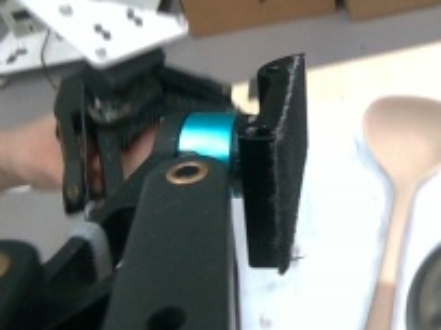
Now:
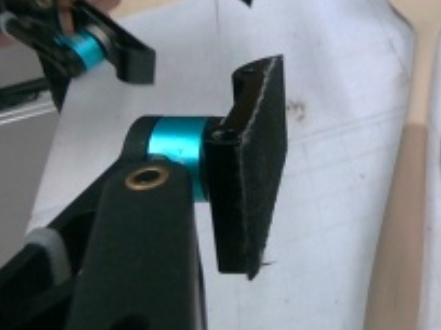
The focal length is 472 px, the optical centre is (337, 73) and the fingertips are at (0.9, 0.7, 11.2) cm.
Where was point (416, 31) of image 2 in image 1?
[395, 188]
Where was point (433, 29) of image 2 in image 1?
[409, 186]
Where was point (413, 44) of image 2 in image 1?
[392, 200]
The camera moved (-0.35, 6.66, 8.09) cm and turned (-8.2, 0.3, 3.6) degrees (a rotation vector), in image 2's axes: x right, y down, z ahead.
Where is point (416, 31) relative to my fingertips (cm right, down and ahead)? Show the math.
Same point in image 1: (395, 188)
Lens distortion: small
With the camera's turn undone = (395, 188) rotated by (8.2, -0.3, -3.6) degrees = (396, 115)
Parallax in y = 115 - 31 = 84 px
Pixels from centre = 115 - 73 = 42 px
Depth = (focal length · move down - pixels from centre · move ahead) / parallax = (472 · 6.66 - 42 · 8.09) / 84 = (3143.52 - 339.78) / 84 = 2803.74 / 84 = 33.4 cm
Right of the camera = (x - centre x) · depth / focal length = (416 - 337) · 33.4 / 472 = 5.6 cm
Down from the camera = (y - centre y) · depth / focal length = (31 - 73) · 33.4 / 472 = -3.0 cm
Offset = (right, down, depth) - fingertips = (5.6, -3.0, 33.4) - (0.9, 0.7, 11.2) = (4.7, -3.7, 22.2) cm
Would closing now pinch that exact spot? no
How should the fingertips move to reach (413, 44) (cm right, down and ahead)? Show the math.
Same point in image 1: (392, 200)
Lens distortion: small
With the camera's turn undone = (392, 200) rotated by (8.2, -0.3, -3.6) degrees = (394, 126)
Parallax in y = 126 - 44 = 82 px
Pixels from centre = 126 - 73 = 53 px
Depth = (focal length · move down - pixels from centre · move ahead) / parallax = (472 · 6.66 - 53 · 8.09) / 82 = (3143.52 - 428.77) / 82 = 2714.75 / 82 = 33.1 cm
Right of the camera = (x - centre x) · depth / focal length = (413 - 337) · 33.1 / 472 = 5.3 cm
Down from the camera = (y - centre y) · depth / focal length = (44 - 73) · 33.1 / 472 = -2.0 cm
Offset = (right, down, depth) - fingertips = (5.3, -2.0, 33.1) - (0.9, 0.7, 11.2) = (4.4, -2.7, 21.9) cm
Would closing now pinch that exact spot? no
